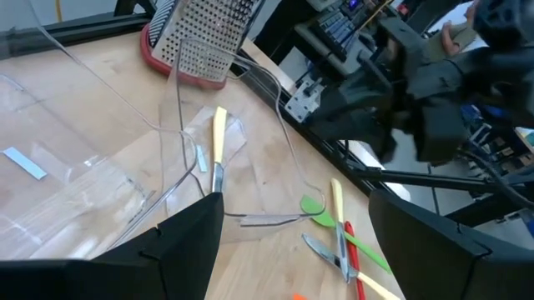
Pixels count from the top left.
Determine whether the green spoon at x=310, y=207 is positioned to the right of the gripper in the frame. yep
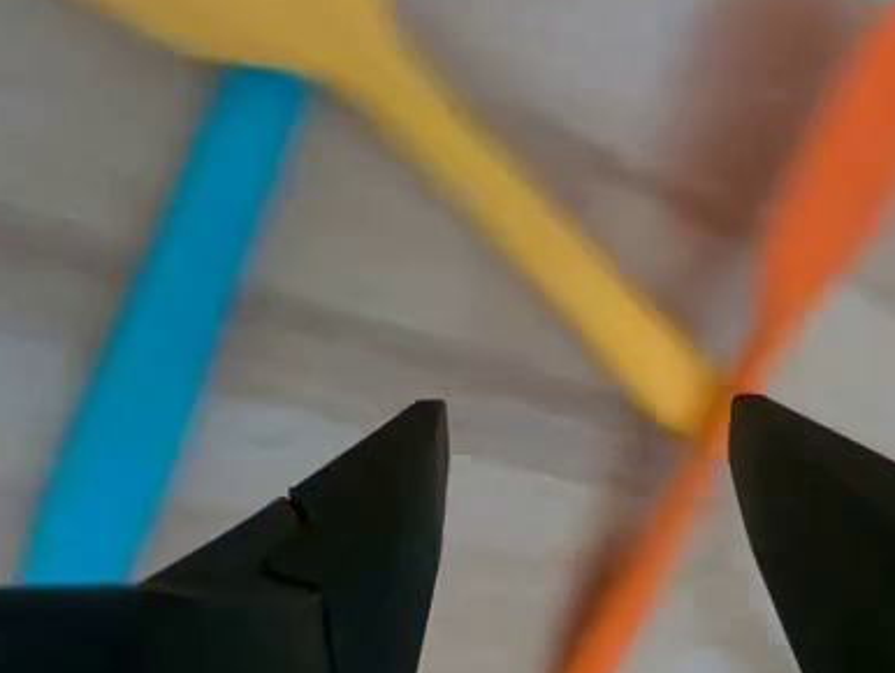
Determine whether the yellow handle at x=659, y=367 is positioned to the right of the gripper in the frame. yep
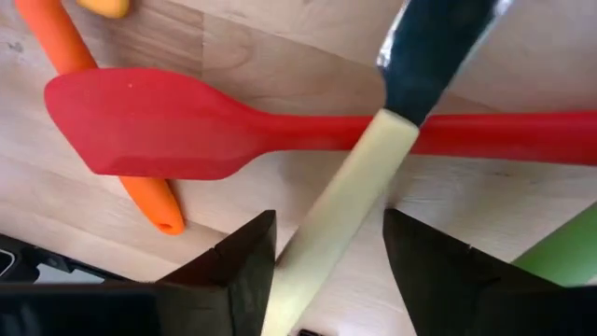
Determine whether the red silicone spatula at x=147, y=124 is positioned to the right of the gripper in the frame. nope
